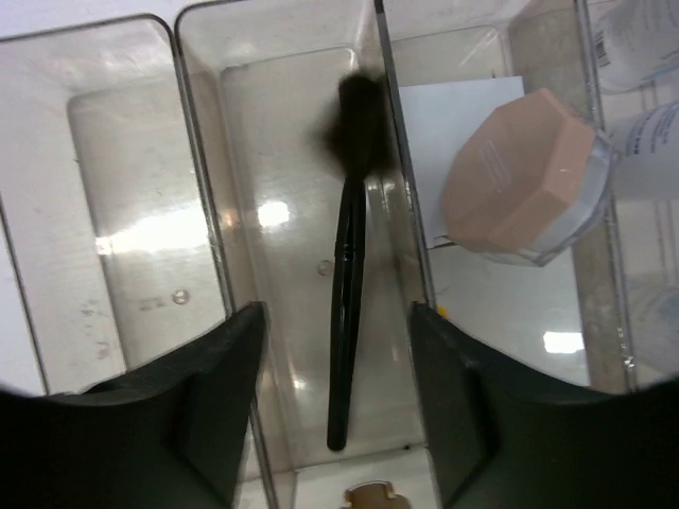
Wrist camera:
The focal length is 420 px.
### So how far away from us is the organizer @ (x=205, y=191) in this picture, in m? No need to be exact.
About 0.16 meters.

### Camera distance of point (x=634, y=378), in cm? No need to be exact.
Somewhere near 17 centimeters.

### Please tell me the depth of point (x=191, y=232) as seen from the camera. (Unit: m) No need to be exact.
Close to 0.22 meters.

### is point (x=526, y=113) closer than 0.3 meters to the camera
yes

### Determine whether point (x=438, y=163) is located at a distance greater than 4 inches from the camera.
yes

